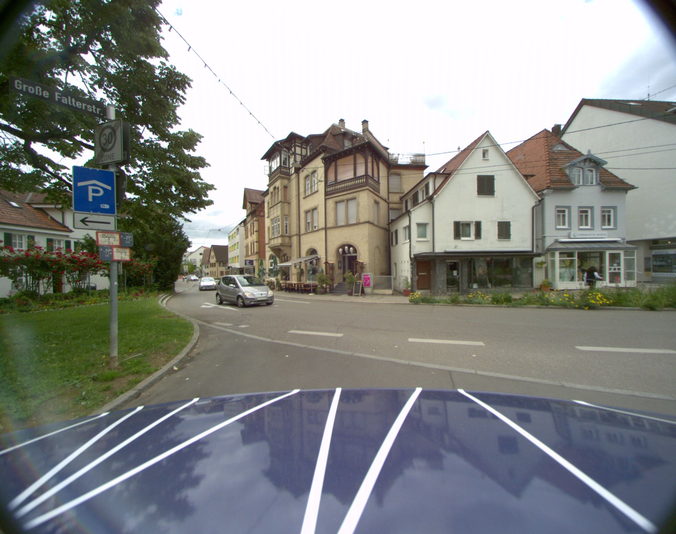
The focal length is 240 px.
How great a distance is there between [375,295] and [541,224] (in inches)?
462

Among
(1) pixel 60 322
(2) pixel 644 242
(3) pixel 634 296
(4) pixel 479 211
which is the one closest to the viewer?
(1) pixel 60 322

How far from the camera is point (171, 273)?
19.3 m

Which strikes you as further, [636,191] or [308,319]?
[636,191]

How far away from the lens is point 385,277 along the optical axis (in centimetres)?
2032

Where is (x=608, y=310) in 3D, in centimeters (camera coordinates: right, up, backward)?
(1039, -159, -916)

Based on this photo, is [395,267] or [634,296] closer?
[634,296]

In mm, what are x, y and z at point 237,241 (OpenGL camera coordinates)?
(-23338, 6451, -54432)

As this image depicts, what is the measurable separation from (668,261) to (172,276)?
3654 cm

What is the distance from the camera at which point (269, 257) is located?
3056 centimetres

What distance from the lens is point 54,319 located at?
26.3ft

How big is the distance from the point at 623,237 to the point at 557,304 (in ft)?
38.3

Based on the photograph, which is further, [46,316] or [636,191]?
[636,191]

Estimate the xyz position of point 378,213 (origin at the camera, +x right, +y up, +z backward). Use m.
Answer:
(3.13, 4.53, -19.10)

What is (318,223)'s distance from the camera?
2006 centimetres

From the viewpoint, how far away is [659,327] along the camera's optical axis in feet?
21.4

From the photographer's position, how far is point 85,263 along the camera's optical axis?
12850 mm

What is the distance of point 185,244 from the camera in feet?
63.4

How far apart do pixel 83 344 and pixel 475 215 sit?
17.7 meters

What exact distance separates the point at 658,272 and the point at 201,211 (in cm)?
2899

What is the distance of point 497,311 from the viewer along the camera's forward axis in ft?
32.1

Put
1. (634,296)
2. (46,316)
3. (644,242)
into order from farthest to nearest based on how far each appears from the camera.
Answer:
1. (644,242)
2. (634,296)
3. (46,316)

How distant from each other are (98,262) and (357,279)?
15605 millimetres
